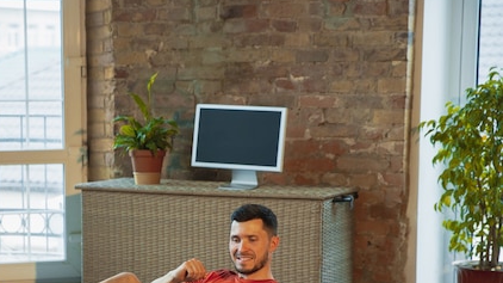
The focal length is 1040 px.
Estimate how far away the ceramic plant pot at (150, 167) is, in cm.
572.7
